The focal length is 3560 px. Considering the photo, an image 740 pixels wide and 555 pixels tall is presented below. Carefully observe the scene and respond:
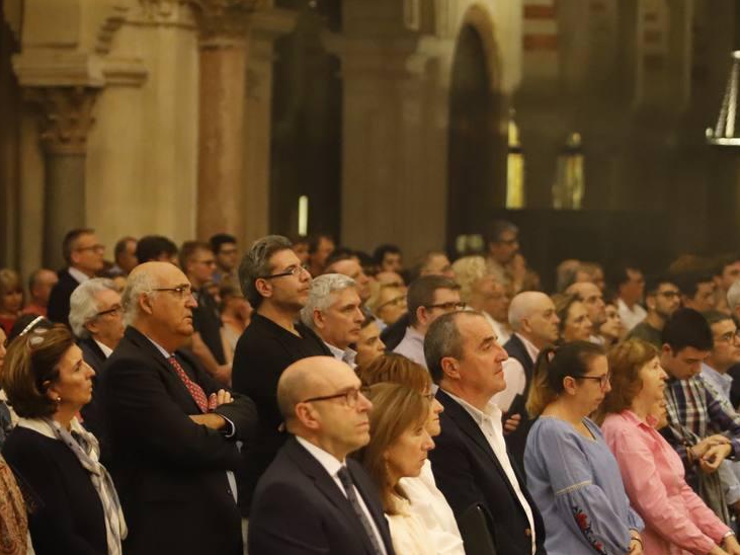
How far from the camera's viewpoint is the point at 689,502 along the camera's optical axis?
11.5 m

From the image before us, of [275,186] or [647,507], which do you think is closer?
[647,507]

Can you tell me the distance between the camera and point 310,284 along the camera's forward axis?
11355 millimetres

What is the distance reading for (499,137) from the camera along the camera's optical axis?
1509 inches

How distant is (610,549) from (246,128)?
20.4 metres

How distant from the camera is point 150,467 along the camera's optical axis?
1011 centimetres

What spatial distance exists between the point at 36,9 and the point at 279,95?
1296cm

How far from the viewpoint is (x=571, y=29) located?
38971 mm

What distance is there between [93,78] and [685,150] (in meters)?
16.8

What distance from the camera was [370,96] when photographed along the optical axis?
3443 cm

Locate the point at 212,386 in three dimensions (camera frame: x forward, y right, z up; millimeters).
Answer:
(10814, -480, -331)

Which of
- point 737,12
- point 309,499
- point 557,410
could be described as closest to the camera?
point 309,499

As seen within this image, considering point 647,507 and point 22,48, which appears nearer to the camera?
point 647,507

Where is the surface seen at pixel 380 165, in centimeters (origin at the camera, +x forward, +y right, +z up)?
(3471, 10, 109)

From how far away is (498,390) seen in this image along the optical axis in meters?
10.1

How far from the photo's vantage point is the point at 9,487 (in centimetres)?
876

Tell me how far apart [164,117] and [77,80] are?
70.2 inches

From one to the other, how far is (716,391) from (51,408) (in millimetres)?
4028

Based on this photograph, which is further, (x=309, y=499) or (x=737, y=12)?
(x=737, y=12)

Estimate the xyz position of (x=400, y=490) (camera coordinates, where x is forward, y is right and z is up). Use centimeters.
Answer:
(870, 7, -52)

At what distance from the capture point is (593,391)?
10511mm

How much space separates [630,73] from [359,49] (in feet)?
20.5

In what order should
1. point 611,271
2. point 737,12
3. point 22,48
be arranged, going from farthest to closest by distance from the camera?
point 737,12, point 611,271, point 22,48
